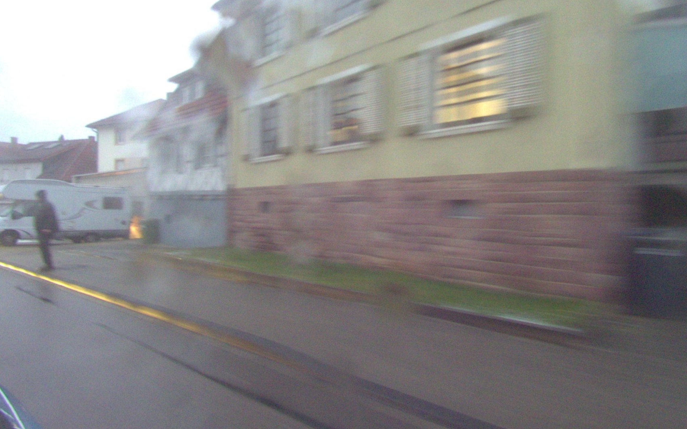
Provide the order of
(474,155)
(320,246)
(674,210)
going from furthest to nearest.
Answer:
1. (320,246)
2. (674,210)
3. (474,155)

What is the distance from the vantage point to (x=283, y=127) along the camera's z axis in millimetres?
10531

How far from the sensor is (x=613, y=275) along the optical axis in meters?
5.51

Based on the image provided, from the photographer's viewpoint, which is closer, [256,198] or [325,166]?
[325,166]

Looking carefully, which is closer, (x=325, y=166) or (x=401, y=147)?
(x=401, y=147)

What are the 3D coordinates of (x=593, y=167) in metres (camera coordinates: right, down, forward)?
(3.37, -0.62, 5.57)

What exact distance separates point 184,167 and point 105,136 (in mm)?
28934

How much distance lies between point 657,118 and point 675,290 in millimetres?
4054

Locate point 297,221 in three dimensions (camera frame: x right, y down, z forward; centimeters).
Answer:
(-100, 15, 863)

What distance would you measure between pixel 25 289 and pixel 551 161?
32.2 feet

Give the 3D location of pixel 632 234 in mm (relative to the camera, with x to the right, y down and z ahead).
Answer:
(4075, 272, 5855)

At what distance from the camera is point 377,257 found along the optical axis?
329 inches

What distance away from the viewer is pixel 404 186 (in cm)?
786

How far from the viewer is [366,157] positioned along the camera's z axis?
28.1 ft

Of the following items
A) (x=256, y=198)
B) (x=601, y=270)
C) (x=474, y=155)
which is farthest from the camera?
(x=256, y=198)

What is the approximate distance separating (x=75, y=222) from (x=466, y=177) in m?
18.9

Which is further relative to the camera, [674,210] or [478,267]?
[674,210]

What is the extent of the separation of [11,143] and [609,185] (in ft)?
223

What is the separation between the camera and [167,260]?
9.87m

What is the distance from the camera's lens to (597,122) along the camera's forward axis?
558cm

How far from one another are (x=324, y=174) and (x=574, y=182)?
5.26m

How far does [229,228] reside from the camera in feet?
41.0

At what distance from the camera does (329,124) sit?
9.69 m
